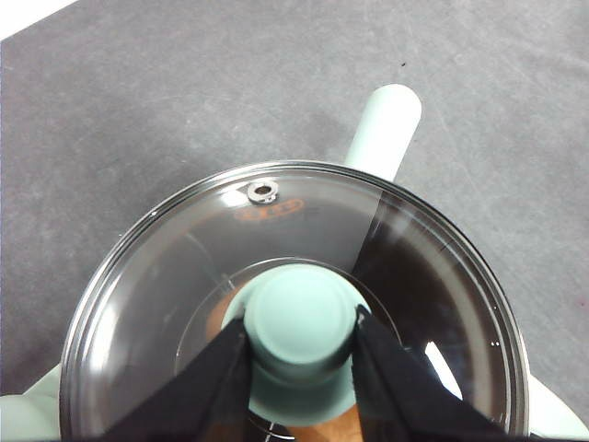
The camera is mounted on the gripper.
Estimate the camera's range to the spot at column 435, row 52. Use centimetres. Answer in a sentence. Answer: I'd say 41.9 centimeters.
what depth is the spot at column 175, row 394 at
Use centimetres. Tell me briefly. Answer: Around 7.8 centimeters.
Can you tell how far the spot at column 188, row 161 is from the camera? Use centimetres. Answer in a sentence. Answer: I'd say 34.9 centimeters.
distance from camera to the spot at column 75, row 411? Use centimetres. Tell me briefly. Answer: 13.6 centimeters from the camera.
How far does the spot at column 105, row 65 lie from the point of view of this shot? Use centimetres. Tell me briefly. Answer: Roughly 38.9 centimeters from the viewpoint.
Distance of the spot at column 268, row 20 from the lens? Use centimetres. Tell me briefly. Answer: Around 42.6 centimeters.
Less than 50 centimeters between the lens and the spot at column 448, row 166? Answer yes or no. Answer: Yes.
